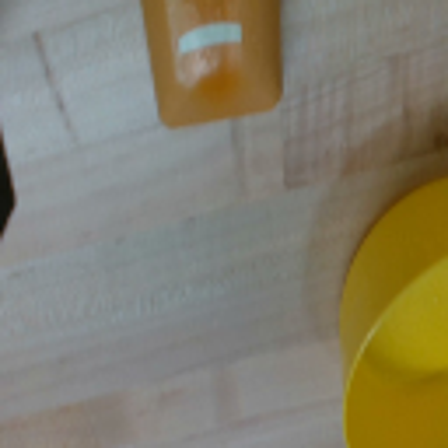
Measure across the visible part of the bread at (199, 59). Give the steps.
Real size ≈ 4.1 cm
Edge pixels: (152, 63), (278, 55)
Apparent size = √((278 - 152)² + (63 - 55)²) = 126 px
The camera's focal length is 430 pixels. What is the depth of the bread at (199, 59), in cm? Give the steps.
Distance = focal length × real size / apparent size = 430 × 4.1 / 126 = 14.0 cm
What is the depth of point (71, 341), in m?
0.216
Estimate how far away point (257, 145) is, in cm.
17.6
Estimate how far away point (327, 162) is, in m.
0.181
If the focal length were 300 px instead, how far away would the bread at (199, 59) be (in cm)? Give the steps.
Distance = focal length × real size / apparent size = 300 × 4.1 / 126 = 9.8 cm
